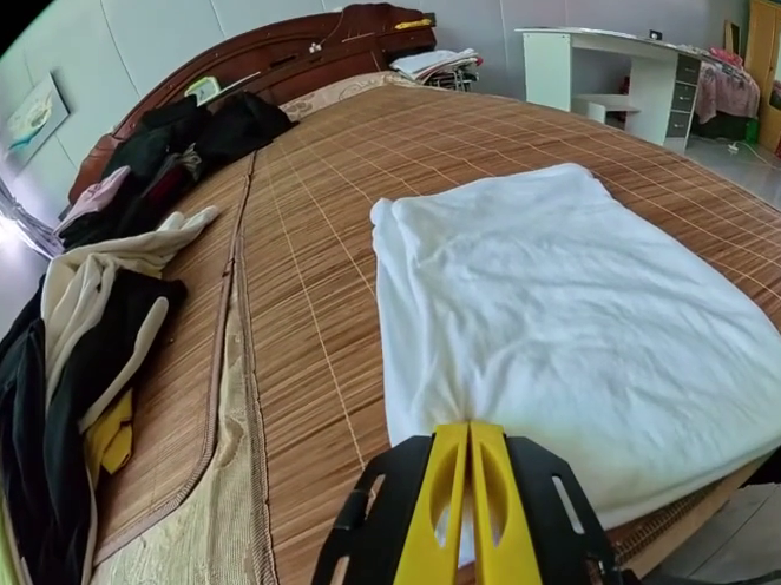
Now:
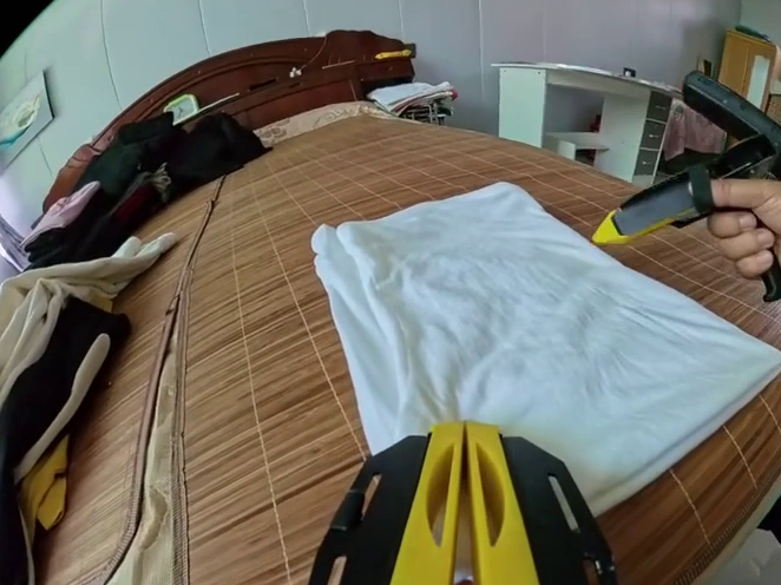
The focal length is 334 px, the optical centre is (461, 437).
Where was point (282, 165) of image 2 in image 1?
[314, 138]
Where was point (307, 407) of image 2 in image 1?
[371, 341]
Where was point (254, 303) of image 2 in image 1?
[310, 261]
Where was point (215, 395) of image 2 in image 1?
[282, 338]
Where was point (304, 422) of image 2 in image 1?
[370, 353]
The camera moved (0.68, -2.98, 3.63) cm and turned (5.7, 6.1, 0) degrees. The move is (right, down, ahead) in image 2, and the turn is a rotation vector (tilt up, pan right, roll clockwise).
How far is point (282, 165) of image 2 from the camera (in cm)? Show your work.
In image 1: (314, 138)
Lens distortion: too large to triangulate
Estimated depth ≈ 67.4 cm
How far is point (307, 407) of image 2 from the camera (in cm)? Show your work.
In image 1: (371, 341)
Lens distortion: too large to triangulate
Estimated depth ≈ 20.9 cm
